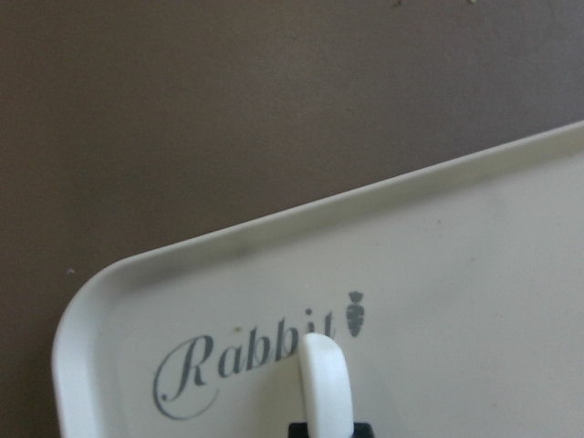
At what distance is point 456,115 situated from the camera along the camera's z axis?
0.193m

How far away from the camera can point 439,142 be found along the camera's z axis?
189mm

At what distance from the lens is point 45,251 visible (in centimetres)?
17.9

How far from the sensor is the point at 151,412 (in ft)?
0.515

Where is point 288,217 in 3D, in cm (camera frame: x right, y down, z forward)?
(-0.2, 0.0, 16.8)

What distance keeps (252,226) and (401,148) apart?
76 mm

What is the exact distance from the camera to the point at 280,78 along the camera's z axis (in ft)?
0.659

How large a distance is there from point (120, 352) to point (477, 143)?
0.173m

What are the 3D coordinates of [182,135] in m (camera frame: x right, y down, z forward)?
(-0.050, -0.038, 0.193)

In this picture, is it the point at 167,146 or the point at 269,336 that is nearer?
the point at 269,336

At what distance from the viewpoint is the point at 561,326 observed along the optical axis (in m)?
0.162

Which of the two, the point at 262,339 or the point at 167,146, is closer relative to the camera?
the point at 262,339

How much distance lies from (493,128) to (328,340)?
0.395 ft

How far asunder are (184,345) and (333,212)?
0.078m

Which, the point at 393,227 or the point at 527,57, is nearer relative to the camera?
the point at 393,227

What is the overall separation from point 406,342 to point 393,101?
0.352 ft

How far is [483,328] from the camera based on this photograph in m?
0.163

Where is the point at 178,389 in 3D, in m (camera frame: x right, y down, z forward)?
(-0.043, 0.065, 0.159)

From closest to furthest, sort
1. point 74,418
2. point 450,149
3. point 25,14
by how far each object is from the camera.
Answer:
point 74,418, point 450,149, point 25,14

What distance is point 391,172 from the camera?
7.29 inches

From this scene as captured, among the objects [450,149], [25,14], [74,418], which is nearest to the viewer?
[74,418]

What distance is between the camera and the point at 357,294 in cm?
16.8

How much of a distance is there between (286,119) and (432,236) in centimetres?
8.3
